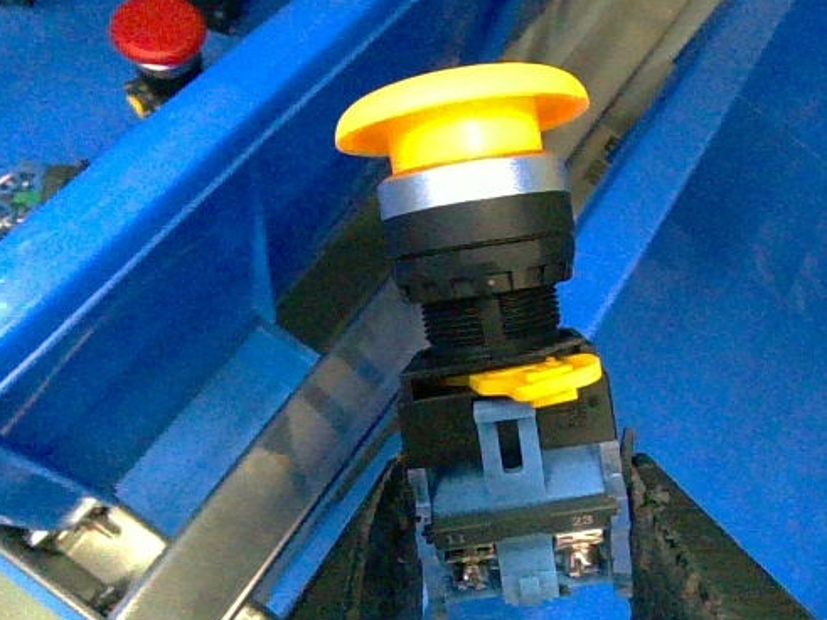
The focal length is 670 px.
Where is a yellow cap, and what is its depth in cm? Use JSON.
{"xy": [482, 110], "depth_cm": 8.6}
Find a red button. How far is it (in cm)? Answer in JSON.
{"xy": [155, 29], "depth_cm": 29.0}
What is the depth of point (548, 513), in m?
0.088
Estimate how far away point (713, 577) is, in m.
0.071
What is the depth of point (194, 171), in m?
0.163
